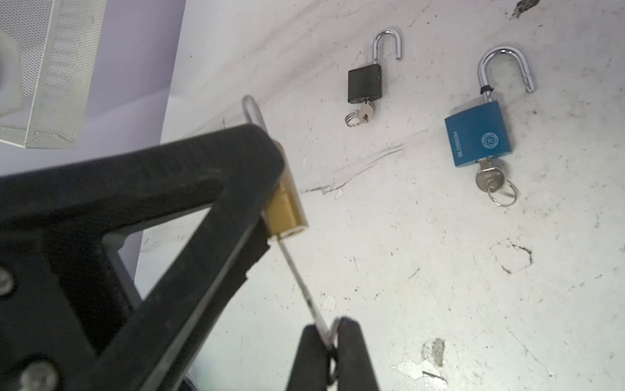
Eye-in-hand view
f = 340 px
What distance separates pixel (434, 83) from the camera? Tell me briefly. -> It's roughly 262 millimetres from the lens.
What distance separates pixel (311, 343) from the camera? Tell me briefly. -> It's roughly 89 millimetres from the lens.
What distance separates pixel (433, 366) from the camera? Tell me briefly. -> It's roughly 263 millimetres from the lens.
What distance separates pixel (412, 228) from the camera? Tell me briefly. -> It's roughly 275 millimetres from the lens.
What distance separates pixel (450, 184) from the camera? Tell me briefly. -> It's roughly 254 millimetres from the lens.
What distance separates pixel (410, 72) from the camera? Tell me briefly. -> It's roughly 277 millimetres from the lens.
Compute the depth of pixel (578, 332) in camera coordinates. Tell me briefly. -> Pixel (578, 332) sits about 204 millimetres away.
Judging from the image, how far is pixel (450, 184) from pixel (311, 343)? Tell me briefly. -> Estimated: 200 millimetres.
